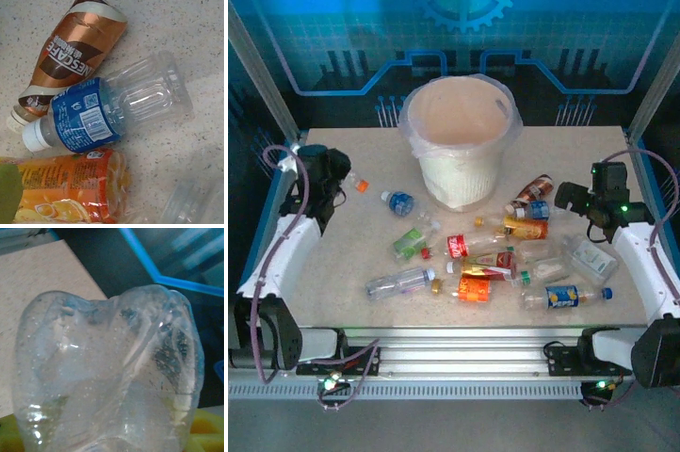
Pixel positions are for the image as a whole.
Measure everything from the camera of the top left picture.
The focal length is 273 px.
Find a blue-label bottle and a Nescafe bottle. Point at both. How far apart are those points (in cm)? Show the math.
Blue-label bottle: at (115, 108), depth ≈ 23.4 cm
Nescafe bottle: at (69, 56), depth ≈ 26.1 cm
Difference in the image plane ≈ 6.6 cm
Depth difference = 26.1 − 23.4 = 2.7 cm
Distance = √(difference in the image plane² + depth difference²) = √(6.6² + 2.7²) = 7.1 cm
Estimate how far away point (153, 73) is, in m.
0.23
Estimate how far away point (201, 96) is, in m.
0.28
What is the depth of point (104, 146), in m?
0.28
